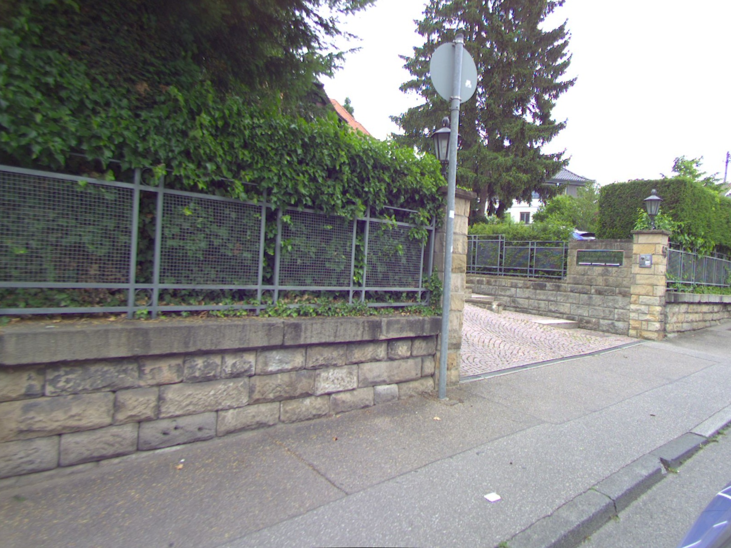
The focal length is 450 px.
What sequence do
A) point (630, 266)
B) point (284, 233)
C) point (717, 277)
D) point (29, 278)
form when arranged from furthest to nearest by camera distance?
point (717, 277), point (630, 266), point (284, 233), point (29, 278)

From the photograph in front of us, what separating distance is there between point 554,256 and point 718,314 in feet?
14.6

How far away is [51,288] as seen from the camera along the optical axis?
2.86m

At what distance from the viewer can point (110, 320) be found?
9.48 ft

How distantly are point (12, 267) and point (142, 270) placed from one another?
0.75m

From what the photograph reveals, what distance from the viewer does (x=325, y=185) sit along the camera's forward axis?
154 inches

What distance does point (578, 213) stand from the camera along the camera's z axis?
25.6 metres

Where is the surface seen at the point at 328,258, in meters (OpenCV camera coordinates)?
(-0.34, -0.14, 4.15)

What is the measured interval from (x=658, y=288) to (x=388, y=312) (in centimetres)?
712

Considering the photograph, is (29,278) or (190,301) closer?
(29,278)

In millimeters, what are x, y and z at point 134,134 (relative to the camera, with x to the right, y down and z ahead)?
(-1538, -893, 3019)

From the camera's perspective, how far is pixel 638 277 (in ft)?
30.0

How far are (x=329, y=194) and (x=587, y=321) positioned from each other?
8158 mm

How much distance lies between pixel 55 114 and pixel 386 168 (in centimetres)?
266

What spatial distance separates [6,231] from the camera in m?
2.71

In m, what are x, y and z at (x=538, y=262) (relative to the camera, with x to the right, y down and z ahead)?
(4.33, -0.28, 11.28)

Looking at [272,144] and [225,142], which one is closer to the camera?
[225,142]

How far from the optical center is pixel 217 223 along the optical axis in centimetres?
354

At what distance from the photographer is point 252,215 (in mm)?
3579

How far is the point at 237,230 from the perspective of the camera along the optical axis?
362 centimetres

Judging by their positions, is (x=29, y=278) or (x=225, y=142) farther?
(x=225, y=142)

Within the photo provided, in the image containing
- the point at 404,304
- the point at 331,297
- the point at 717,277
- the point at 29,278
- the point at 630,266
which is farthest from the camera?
the point at 717,277

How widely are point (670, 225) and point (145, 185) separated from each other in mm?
9961
